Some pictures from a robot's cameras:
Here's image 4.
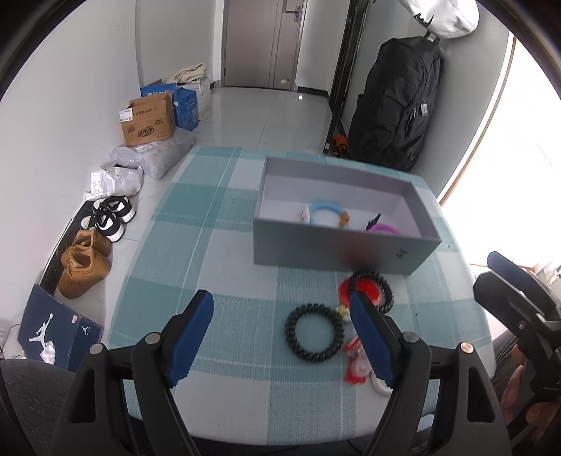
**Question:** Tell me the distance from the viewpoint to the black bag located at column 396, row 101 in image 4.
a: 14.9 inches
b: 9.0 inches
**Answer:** a

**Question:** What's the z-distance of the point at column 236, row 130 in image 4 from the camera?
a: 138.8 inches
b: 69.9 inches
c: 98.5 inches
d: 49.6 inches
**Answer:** d

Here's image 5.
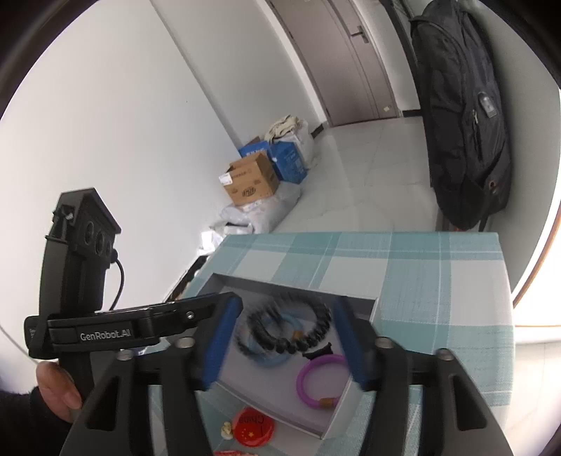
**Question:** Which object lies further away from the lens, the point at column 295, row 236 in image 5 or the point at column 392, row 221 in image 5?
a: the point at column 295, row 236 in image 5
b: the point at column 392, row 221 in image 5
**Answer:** b

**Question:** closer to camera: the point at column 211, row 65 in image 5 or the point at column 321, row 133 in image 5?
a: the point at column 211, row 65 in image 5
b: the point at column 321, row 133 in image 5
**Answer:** a

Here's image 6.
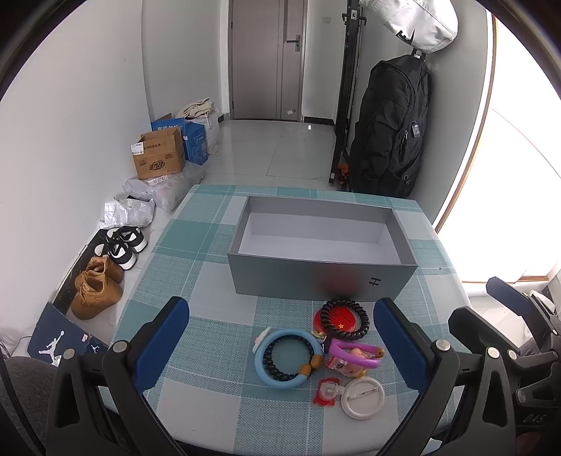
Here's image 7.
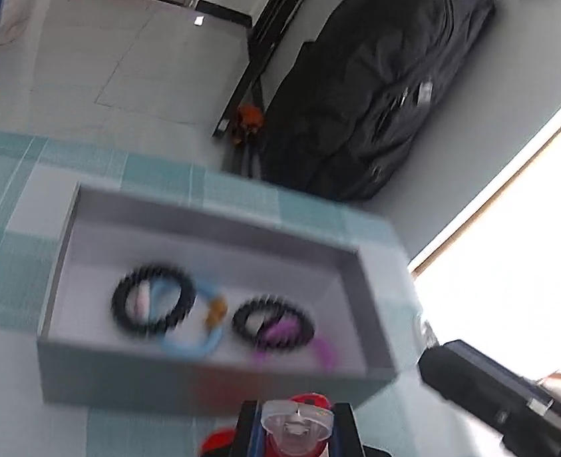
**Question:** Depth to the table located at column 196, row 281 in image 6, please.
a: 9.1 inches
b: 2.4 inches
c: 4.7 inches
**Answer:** a

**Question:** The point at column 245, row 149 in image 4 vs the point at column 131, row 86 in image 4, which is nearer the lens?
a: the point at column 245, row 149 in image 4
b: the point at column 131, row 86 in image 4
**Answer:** a

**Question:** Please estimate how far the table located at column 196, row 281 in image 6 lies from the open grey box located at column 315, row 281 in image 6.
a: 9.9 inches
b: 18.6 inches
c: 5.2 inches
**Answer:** c

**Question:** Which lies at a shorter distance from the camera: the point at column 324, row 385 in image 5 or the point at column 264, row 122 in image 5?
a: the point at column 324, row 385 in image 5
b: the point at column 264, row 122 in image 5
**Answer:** a

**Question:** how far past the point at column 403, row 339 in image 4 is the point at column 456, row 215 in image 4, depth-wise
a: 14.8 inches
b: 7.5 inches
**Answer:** a

